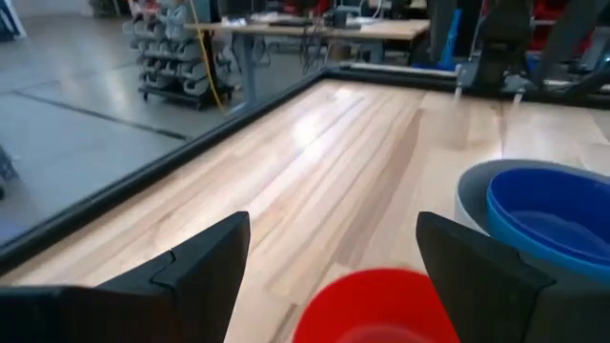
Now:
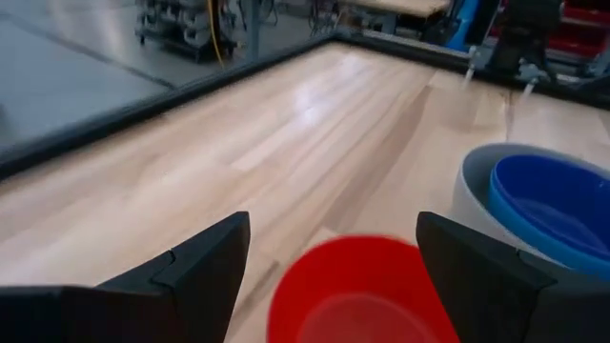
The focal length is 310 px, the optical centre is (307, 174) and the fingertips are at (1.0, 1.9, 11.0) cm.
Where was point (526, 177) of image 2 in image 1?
[522, 190]
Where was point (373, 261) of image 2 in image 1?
[386, 293]
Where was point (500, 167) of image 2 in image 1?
[495, 184]
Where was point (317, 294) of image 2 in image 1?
[336, 330]
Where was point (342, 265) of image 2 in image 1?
[357, 300]
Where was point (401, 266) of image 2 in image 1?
[415, 295]
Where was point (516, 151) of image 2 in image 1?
[508, 167]
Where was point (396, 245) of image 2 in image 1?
[406, 275]
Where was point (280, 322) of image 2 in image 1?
out of view
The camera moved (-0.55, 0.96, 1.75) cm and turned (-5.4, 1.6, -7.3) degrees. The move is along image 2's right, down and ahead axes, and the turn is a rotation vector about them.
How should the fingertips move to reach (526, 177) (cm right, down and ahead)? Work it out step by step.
Match in image 1: (522, 190)
Lens distortion: small
Corrected for the turn = (522, 190) rotated by (5.4, -1.6, 7.3) degrees = (507, 187)
Disparity in x = 507 - 526 = -19 px
Pixels from centre = 507 - 307 = 200 px
Depth = (focal length * move right - pixels from centre * move ahead) / disparity = (310 * (-0.55) - 200 * 1.75) / (-19) = (-170.5 - 350) / (-19) = -520.5 / (-19) = 27.4 cm
Right of the camera ~ 19.6 cm
Down from the camera ~ 0.3 cm
Offset = (right, down, depth) - fingertips = (19.6, 0.3, 27.4) - (1.0, 1.9, 11.0) = (18.6, -1.6, 16.4) cm
Between the fingers? no
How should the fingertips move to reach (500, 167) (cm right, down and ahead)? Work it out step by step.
Match in image 1: (495, 184)
Lens distortion: small
Corrected for the turn = (495, 184) rotated by (5.4, -1.6, 7.3) degrees = (482, 178)
Disparity in x = 482 - 500 = -18 px
Pixels from centre = 482 - 307 = 175 px
Depth = (focal length * move right - pixels from centre * move ahead) / disparity = (310 * (-0.55) - 175 * 1.75) / (-18) = (-170.5 - 306.25) / (-18) = -476.75 / (-18) = 26.5 cm
Right of the camera ~ 16.8 cm
Down from the camera ~ -0.6 cm
Offset = (right, down, depth) - fingertips = (16.8, -0.6, 26.5) - (1.0, 1.9, 11.0) = (15.8, -2.5, 15.5) cm
Between the fingers? no
